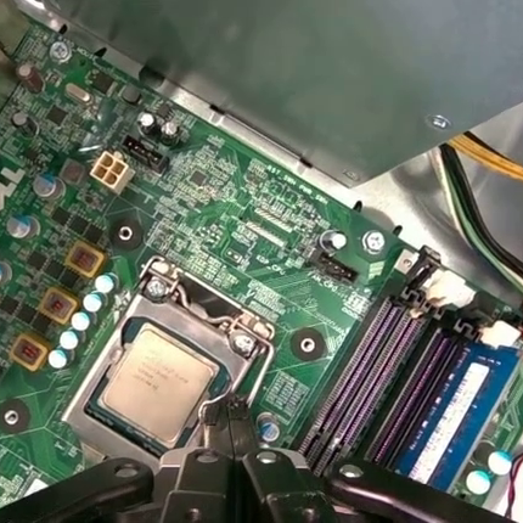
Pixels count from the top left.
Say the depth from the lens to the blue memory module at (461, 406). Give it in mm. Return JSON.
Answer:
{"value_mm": 149}
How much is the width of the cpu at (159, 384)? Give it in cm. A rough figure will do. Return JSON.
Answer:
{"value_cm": 3}
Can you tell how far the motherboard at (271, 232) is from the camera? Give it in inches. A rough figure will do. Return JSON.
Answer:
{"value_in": 7}
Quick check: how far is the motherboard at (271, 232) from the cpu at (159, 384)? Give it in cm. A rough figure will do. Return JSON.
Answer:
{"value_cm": 7}
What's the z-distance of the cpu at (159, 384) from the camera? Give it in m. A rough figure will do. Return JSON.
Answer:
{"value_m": 0.16}
